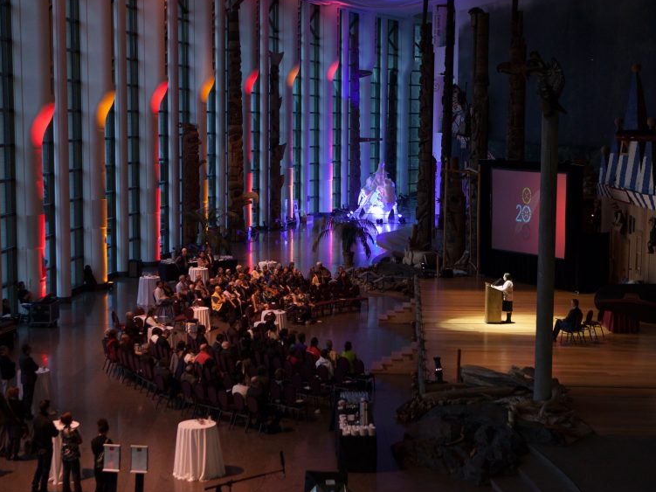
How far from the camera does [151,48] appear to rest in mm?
29224

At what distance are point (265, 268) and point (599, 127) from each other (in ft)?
30.2

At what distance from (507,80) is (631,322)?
17.9 metres

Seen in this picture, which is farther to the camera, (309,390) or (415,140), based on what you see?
(415,140)

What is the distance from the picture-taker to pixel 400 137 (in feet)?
166

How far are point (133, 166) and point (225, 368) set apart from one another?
50.1 feet

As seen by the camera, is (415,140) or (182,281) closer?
(182,281)

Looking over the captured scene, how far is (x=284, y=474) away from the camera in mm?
12216

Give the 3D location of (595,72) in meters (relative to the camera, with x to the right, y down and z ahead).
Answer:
(6.92, -4.50, 27.01)

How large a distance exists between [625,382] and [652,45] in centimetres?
1080

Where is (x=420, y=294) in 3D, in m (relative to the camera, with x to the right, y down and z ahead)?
(2.04, 1.06, 22.90)

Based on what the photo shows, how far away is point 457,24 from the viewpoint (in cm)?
4305

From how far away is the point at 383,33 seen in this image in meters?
49.6

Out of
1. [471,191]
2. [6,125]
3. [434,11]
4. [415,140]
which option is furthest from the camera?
[415,140]

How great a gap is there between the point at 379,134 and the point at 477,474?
37.9 meters

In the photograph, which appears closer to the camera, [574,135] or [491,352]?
[491,352]

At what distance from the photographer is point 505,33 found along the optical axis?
1406 inches

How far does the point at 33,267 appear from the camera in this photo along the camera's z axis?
2204cm

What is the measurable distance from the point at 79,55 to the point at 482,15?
35.9 feet

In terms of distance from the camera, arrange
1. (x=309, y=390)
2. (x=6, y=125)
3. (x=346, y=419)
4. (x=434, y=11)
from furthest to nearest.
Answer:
1. (x=434, y=11)
2. (x=6, y=125)
3. (x=309, y=390)
4. (x=346, y=419)

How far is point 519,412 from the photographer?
13.4 m

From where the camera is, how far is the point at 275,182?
38.7 m

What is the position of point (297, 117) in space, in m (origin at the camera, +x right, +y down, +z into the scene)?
(-1.28, -5.37, 43.32)
